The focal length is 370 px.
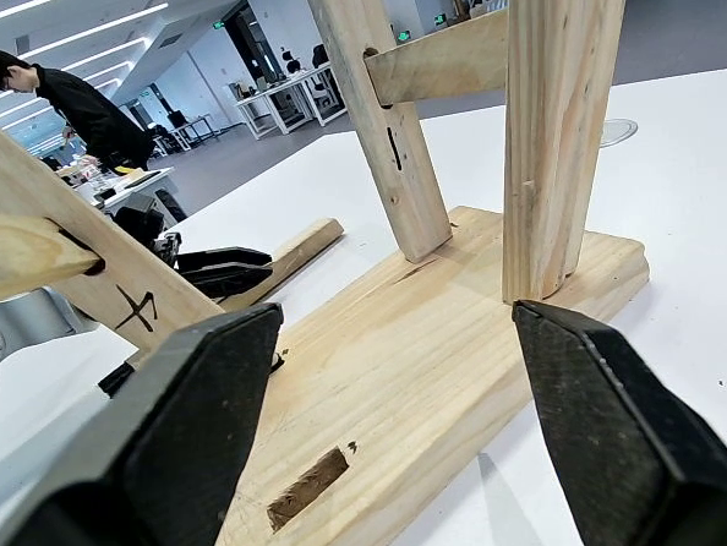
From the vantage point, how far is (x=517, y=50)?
115 mm

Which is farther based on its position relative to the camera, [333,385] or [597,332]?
[333,385]

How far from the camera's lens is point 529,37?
110 mm

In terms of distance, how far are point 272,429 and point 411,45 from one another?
0.190 meters

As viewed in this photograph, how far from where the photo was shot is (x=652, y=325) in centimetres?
15.8

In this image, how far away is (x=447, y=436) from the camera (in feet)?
0.447

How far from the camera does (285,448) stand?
0.163 metres

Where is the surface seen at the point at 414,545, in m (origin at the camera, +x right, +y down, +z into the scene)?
(0.018, 0.099, 0.130)

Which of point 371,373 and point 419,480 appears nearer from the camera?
point 419,480

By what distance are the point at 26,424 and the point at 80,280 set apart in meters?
0.244

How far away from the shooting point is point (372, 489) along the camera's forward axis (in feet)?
0.427

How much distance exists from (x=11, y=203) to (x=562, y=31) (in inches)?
9.13

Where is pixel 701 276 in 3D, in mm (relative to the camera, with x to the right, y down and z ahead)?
(161, 1, 167)

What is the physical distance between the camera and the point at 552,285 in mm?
163

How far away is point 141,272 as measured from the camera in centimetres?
18.8

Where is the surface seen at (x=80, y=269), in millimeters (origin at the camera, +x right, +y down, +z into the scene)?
(-131, -1, 182)

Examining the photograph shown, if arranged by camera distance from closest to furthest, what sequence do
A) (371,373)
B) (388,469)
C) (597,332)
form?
(597,332) → (388,469) → (371,373)

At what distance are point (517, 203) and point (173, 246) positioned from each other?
27.2 cm

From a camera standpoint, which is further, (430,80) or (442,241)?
(442,241)

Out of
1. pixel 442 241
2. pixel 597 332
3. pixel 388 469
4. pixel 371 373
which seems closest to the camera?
pixel 597 332

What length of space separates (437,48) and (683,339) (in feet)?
0.533

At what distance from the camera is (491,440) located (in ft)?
0.483

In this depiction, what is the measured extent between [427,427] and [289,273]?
0.251 meters
